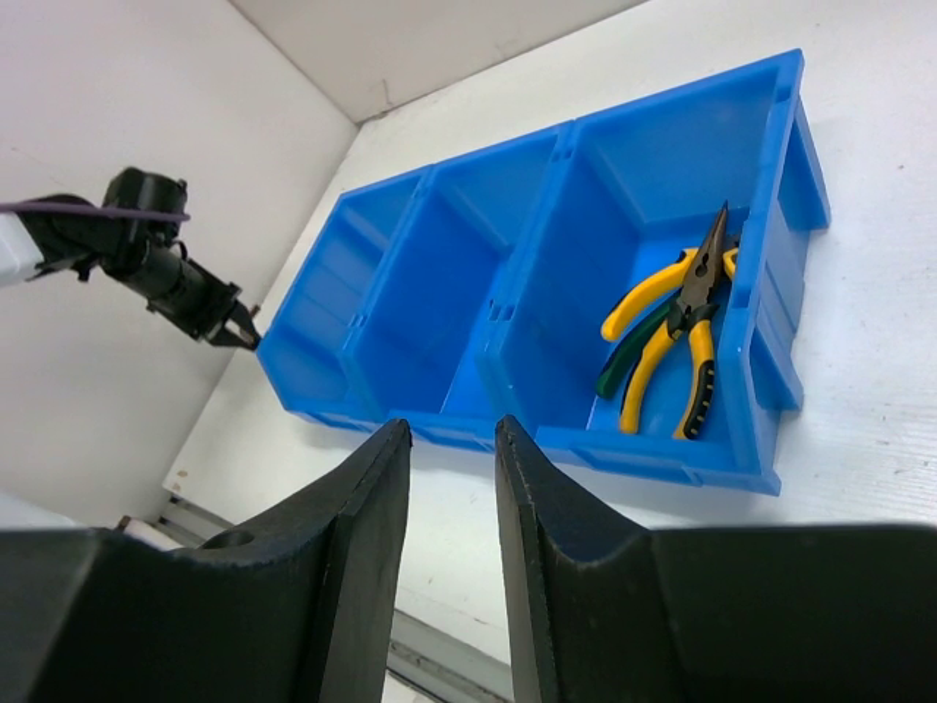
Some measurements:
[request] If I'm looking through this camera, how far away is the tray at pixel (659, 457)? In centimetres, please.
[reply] roughly 31.2 cm
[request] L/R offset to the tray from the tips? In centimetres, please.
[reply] right: 10.7 cm
